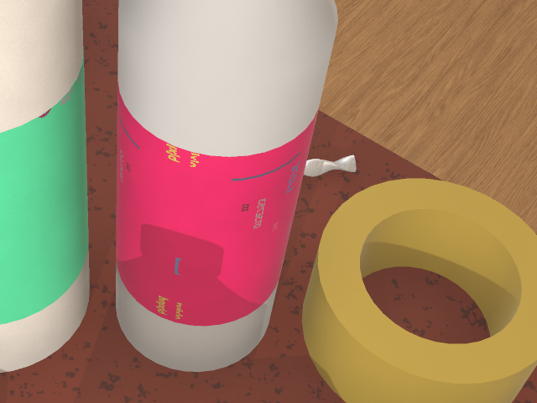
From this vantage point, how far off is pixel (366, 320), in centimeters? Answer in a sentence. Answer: Along the camera's viewing axis, pixel (366, 320) is 42.8 cm out.
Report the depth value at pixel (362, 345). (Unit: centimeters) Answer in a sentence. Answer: Seen from the camera, pixel (362, 345) lies at a depth of 42.0 cm.
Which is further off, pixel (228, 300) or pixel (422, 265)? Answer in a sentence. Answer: Comparing pixel (228, 300) with pixel (422, 265), the object at greater depth is pixel (422, 265).
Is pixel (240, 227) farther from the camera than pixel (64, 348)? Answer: Nope
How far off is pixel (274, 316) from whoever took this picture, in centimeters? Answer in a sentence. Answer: The depth of pixel (274, 316) is 48.1 cm.
